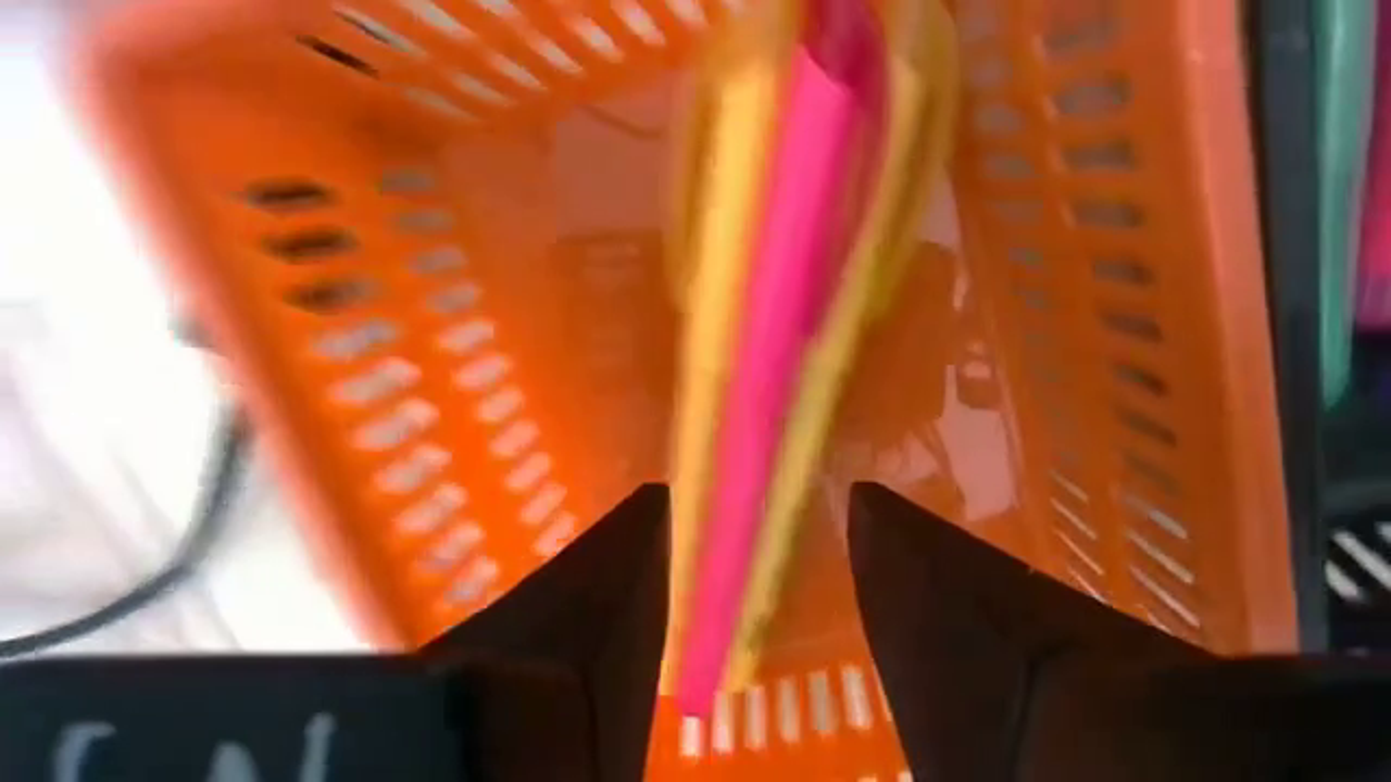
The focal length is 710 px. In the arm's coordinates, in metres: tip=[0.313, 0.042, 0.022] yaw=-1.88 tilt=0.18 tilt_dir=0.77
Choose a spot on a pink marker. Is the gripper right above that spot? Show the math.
Pink marker: at (774, 372)
Spot straight below the gripper: (772, 488)
Gap right in the image ≈ 0.001 m
Gap up in the image ≈ 0.020 m
Image right, in the arm's axes = (cos(yaw), sin(yaw)) = (cos(-1.88), sin(-1.88)) = (-0.304, -0.953)
Image up, in the arm's axes = (-sin(yaw), cos(yaw)) = (0.953, -0.304)
Move = gap right × image right + gap up × image up = 0.001 × (-0.304, -0.953) + 0.020 × (0.953, -0.304) = (0.019, -0.007) m
Goal = tip + move = (0.313, 0.042) + (0.019, -0.007) = (0.332, 0.035) m
Distance to move = √(0.019² + (-0.007)²) = 0.02025 m
Lined up (within 0.02 m)? 0.02025 ≥ 0.02, so no
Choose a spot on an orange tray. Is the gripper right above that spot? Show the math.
Orange tray: at (392, 326)
Spot straight below the gripper: (772, 488)
Gap right in the image ≈ -0.055 m
Gap up in the image ≈ 0.030 m
Image right, in the arm's axes = (cos(yaw), sin(yaw)) = (cos(-1.88), sin(-1.88)) = (-0.304, -0.953)
Image up, in the arm's axes = (-sin(yaw), cos(yaw)) = (0.953, -0.304)
Move = gap right × image right + gap up × image up = -0.055 × (-0.304, -0.953) + 0.030 × (0.953, -0.304) = (0.045, 0.043) m
Goal = tip + move = (0.313, 0.042) + (0.045, 0.043) = (0.358, 0.085) m
Distance to move = √(0.045² + 0.043²) = 0.062 m
Lined up (within 0.02 m)? 0.062 ≥ 0.02, so no
